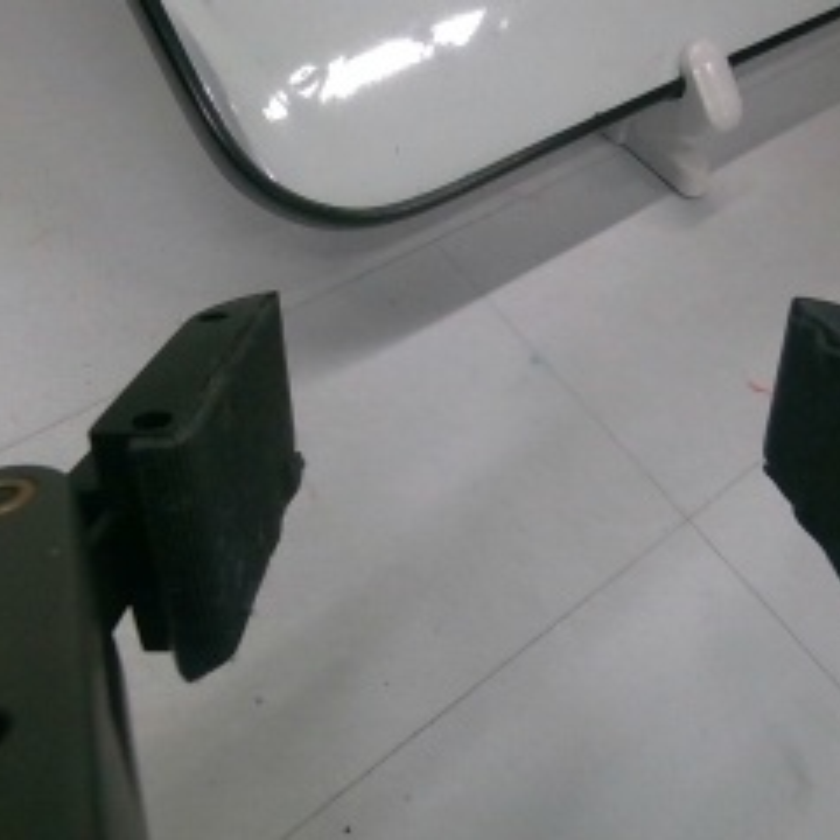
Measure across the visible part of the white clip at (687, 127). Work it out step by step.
True span ≈ 3.1 cm
Edge pixels: (653, 168), (733, 75)
Span in the image = √((733 − 653)² + (168 − 75)²) = 123 px
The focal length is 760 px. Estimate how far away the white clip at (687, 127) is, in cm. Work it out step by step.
Distance = focal length × true span ÷ span in the image = 760 × 3.1 ÷ 123 = 19.2 cm
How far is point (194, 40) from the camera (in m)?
0.134
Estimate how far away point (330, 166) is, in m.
0.148
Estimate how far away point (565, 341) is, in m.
0.182
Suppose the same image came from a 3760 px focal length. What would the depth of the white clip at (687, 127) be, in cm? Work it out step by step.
Distance = focal length × true span ÷ span in the image = 3760 × 3.1 ÷ 123 = 94.8 cm
